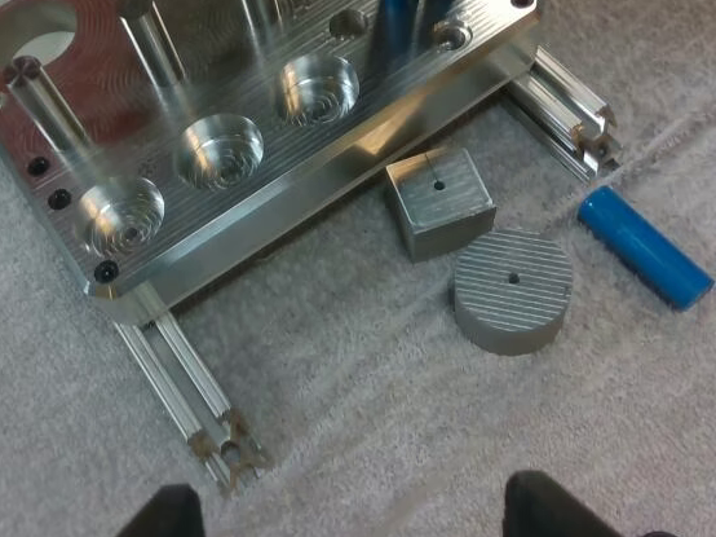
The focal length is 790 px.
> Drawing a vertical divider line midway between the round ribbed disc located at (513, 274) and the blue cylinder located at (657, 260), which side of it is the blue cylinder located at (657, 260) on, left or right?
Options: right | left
right
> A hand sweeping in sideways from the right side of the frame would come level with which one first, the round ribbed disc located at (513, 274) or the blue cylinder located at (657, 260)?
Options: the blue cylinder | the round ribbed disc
the blue cylinder
